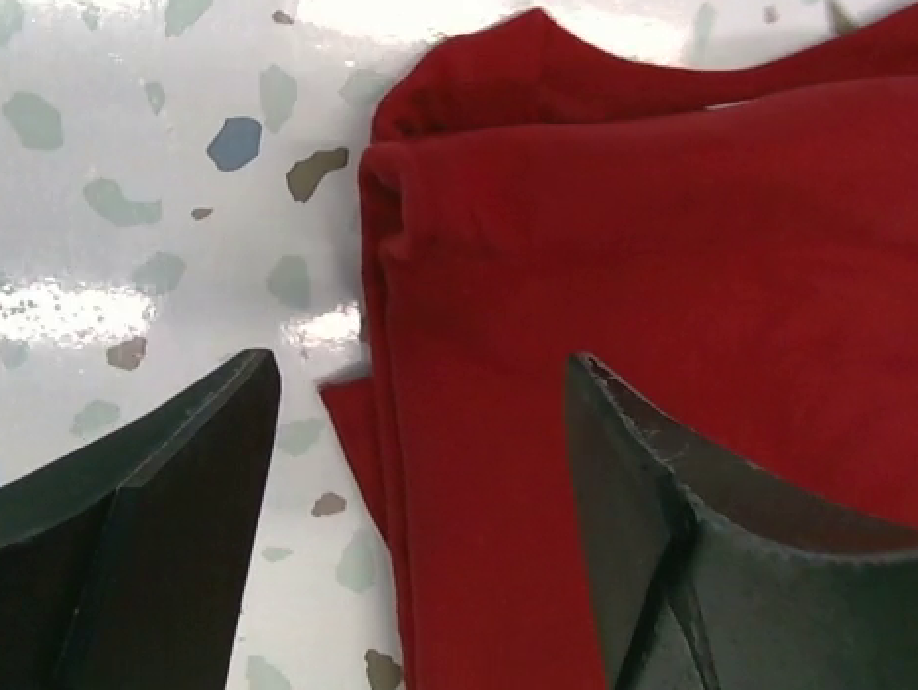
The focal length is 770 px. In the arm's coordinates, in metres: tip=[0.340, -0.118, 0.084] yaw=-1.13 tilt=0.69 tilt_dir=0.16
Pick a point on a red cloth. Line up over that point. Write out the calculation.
Red cloth: at (826, 265)
Where the gripper would land: (371, 284)
Offset right in the picture ≈ 0.132 m
Offset up in the picture ≈ 0.004 m
Picture right, in the arm's axes = (cos(yaw), sin(yaw)) = (cos(-1.13), sin(-1.13)) = (0.427, -0.904)
Picture up, in the arm's axes = (-sin(yaw), cos(yaw)) = (0.904, 0.427)
Move = offset right * picture right + offset up * picture up = 0.132 * (0.427, -0.904) + 0.004 * (0.904, 0.427) = (0.060, -0.118) m
Goal = tip + move = (0.340, -0.118) + (0.060, -0.118) = (0.400, -0.236) m
Distance to move = sqrt(0.060^2 + (-0.118)^2) = 0.132 m
Already lined up (within 0.02 m)? 0.132 >= 0.02, so no
